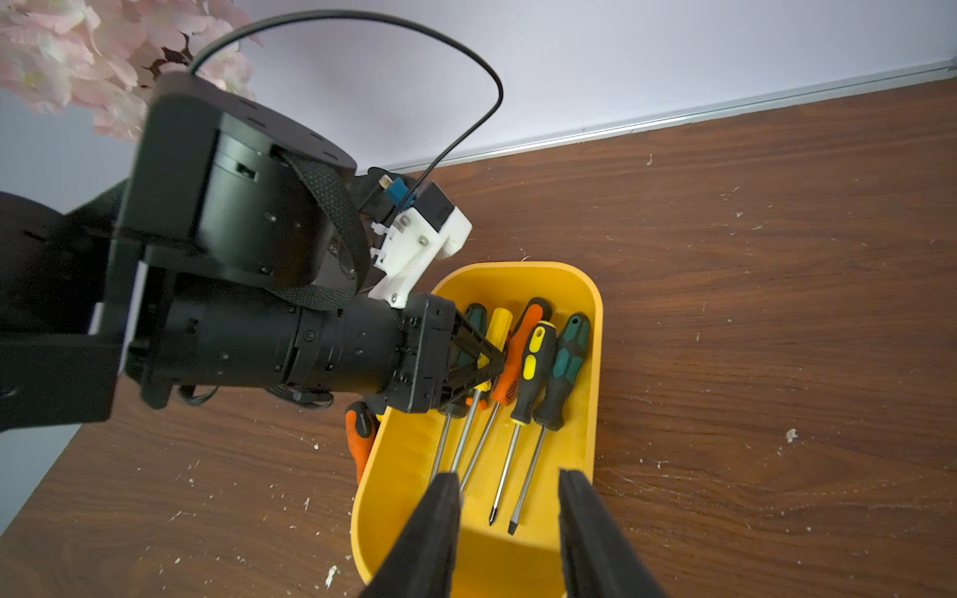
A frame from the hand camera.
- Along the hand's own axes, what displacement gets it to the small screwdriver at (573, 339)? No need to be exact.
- 7 cm right / 7 cm down / 19 cm forward
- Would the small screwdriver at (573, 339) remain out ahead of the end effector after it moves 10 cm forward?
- yes
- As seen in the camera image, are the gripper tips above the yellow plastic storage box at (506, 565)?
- yes
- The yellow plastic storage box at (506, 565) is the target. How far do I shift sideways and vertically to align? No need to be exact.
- 1 cm right / 19 cm down
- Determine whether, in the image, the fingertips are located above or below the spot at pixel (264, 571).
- above
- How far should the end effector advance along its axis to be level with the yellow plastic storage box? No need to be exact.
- 8 cm
